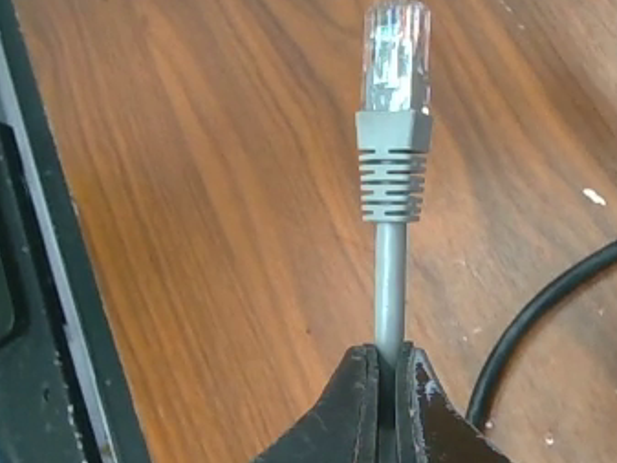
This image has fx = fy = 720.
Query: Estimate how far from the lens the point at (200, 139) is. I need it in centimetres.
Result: 35.4 centimetres
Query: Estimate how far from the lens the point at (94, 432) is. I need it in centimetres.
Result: 36.4 centimetres
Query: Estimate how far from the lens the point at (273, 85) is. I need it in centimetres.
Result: 33.5 centimetres
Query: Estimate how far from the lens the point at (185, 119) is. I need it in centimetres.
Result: 36.2 centimetres
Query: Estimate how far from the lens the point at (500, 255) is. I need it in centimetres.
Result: 25.8 centimetres
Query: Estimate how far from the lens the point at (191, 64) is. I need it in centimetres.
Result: 36.7 centimetres
